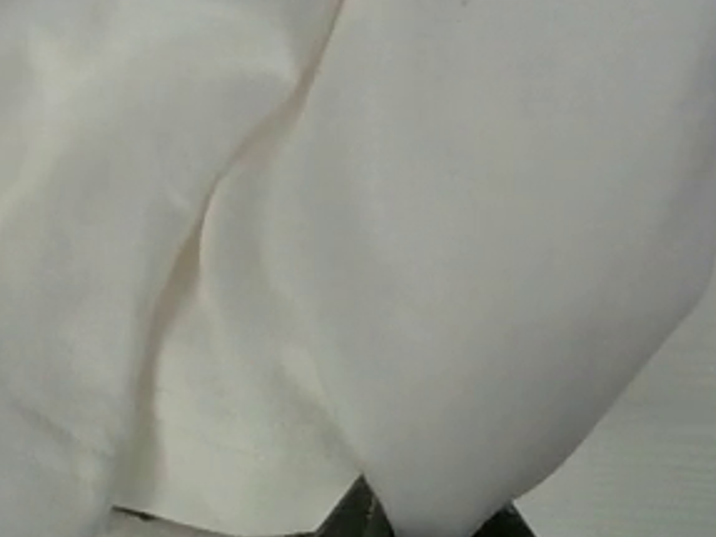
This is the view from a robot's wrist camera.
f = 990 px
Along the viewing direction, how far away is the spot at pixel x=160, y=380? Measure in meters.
0.201
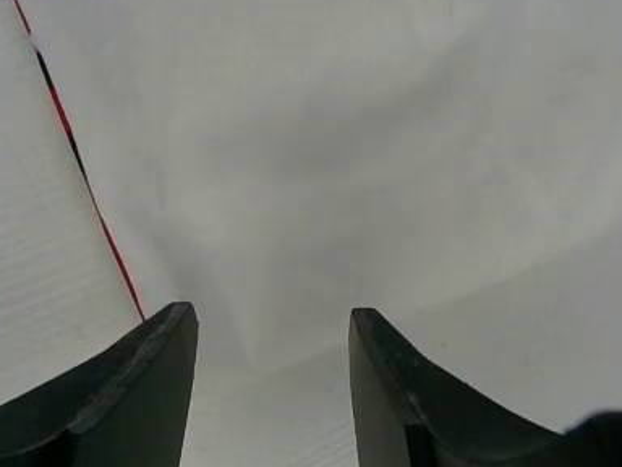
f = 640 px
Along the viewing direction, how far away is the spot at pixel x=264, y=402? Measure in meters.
0.235
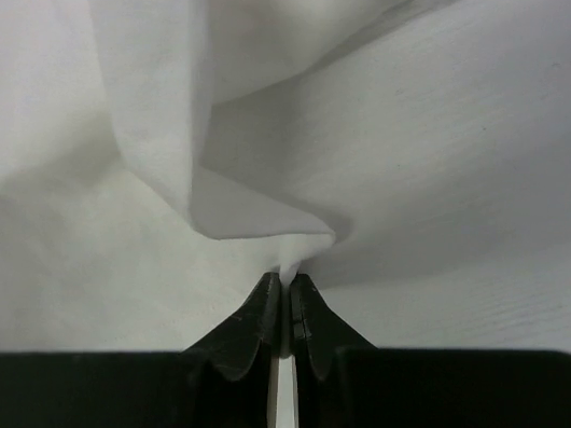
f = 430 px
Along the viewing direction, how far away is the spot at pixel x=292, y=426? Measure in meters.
0.174
